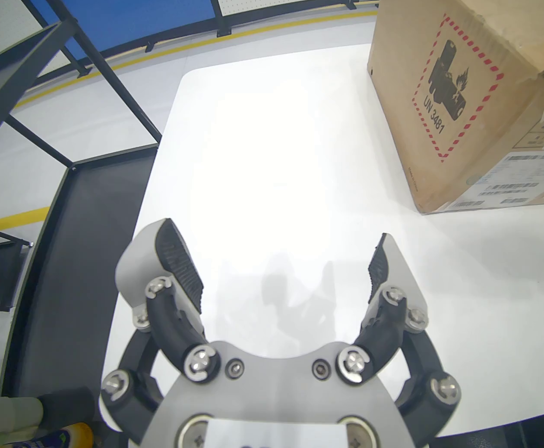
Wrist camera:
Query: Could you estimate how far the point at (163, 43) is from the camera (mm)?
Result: Somewhere near 1906 millimeters.
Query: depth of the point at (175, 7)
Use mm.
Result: It's about 1629 millimeters away.
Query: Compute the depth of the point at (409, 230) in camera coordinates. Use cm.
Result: The camera is 22.5 centimeters from the point at (409, 230).
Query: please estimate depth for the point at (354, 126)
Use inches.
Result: Close to 11.9 inches.
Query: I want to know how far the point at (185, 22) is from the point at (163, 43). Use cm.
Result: Roughly 32.9 centimeters.
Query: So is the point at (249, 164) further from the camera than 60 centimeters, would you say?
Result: No
